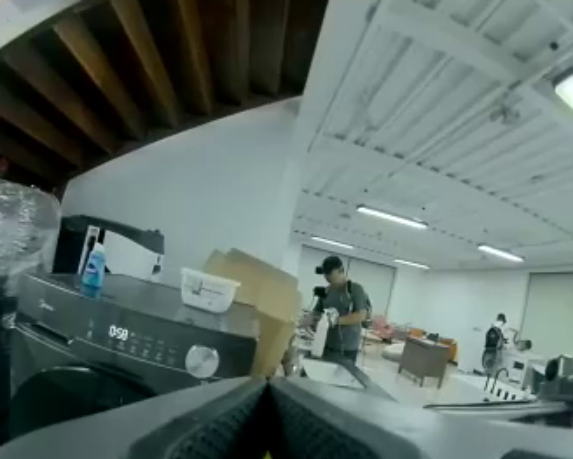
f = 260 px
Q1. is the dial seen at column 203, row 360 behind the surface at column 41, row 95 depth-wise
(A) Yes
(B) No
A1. B

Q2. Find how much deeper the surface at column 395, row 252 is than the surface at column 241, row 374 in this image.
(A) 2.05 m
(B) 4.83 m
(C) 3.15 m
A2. B

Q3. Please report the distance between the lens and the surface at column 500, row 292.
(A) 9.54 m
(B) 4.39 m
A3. B

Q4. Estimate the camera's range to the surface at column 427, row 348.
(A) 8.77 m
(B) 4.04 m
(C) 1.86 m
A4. B

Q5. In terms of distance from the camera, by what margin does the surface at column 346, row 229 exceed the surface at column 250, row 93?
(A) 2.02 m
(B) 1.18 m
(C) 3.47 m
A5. C

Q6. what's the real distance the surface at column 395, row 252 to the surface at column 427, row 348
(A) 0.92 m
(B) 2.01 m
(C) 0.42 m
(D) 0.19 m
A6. B

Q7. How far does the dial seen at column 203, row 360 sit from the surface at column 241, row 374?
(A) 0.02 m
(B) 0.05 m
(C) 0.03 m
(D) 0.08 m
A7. D

